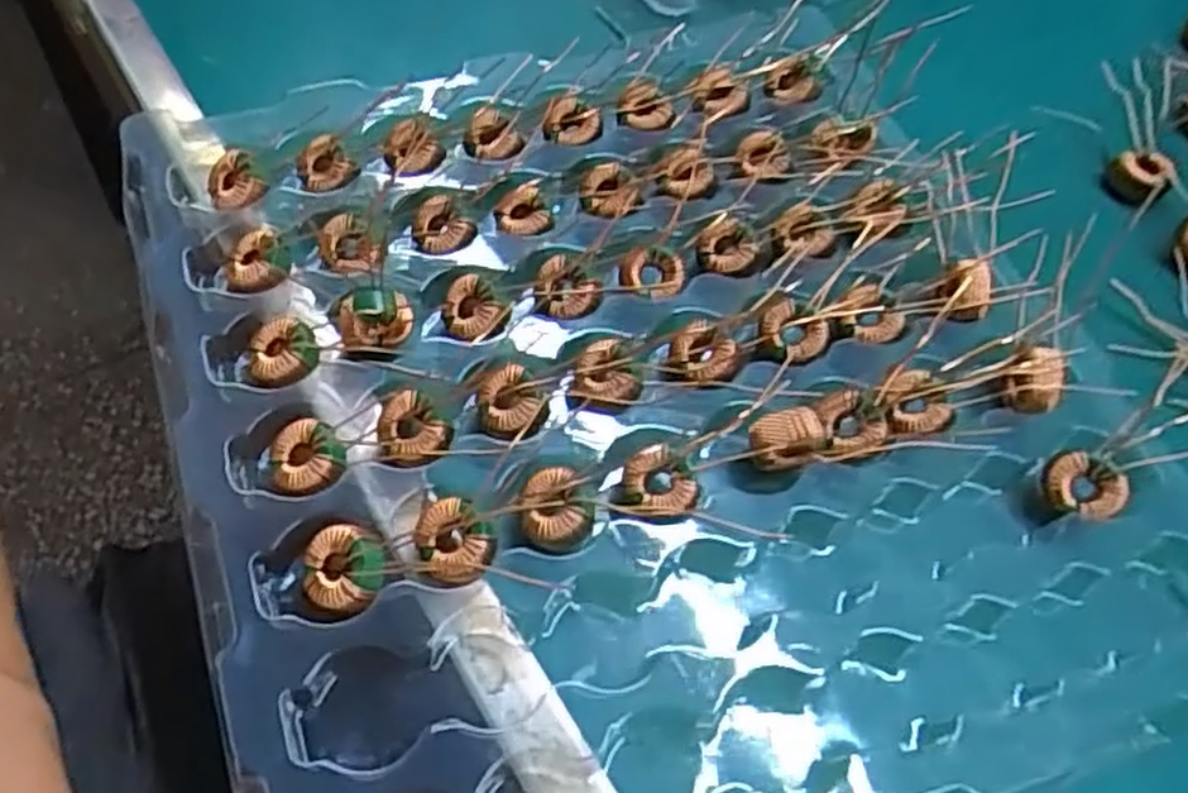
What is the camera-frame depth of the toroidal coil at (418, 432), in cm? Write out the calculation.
Edges: (412, 388), (412, 467)
Physical size across the line of sight: about 2.3 cm
Size in pixels = 467 - 388 = 79 px
Focal length: about 920 px
Depth = focal length * physical size / size in pixels = 920 * 2.3 / 79 = 26.8 cm
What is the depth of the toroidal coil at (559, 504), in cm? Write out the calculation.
Edges: (555, 465), (555, 554)
Physical size across the line of sight: about 2.5 cm
Size in pixels = 554 - 465 = 89 px
Depth = focal length * physical size / size in pixels = 920 * 2.5 / 89 = 25.8 cm
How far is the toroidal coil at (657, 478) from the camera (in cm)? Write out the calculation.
Edges: (615, 490), (699, 490)
Physical size across the line of sight: about 2.4 cm
Size in pixels = 699 - 615 = 84 px
Depth = focal length * physical size / size in pixels = 920 * 2.4 / 84 = 26.3 cm
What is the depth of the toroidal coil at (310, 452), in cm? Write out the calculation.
Edges: (305, 416), (305, 496)
Physical size across the line of sight: about 2.3 cm
Size in pixels = 496 - 416 = 80 px
Depth = focal length * physical size / size in pixels = 920 * 2.3 / 80 = 26.4 cm
